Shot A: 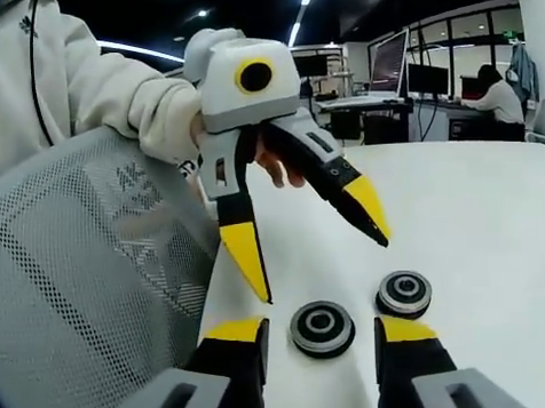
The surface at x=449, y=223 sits 23.6 cm from the camera.
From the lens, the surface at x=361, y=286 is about 18.9 cm away.
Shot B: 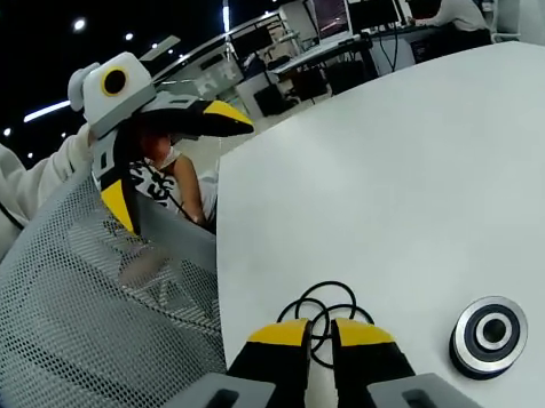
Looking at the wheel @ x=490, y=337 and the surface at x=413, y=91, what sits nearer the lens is the wheel @ x=490, y=337.
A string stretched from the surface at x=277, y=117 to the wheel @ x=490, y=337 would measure 365.4 cm.
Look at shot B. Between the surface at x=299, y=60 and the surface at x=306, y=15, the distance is 462.1 cm.
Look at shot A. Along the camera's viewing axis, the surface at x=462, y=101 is 150.5 cm out.
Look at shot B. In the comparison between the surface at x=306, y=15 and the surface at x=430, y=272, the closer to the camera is the surface at x=430, y=272.
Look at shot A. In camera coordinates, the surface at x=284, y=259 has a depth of 24.3 cm.
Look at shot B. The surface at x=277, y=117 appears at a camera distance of 345.7 cm.
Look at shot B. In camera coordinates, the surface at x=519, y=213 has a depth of 10.8 cm.
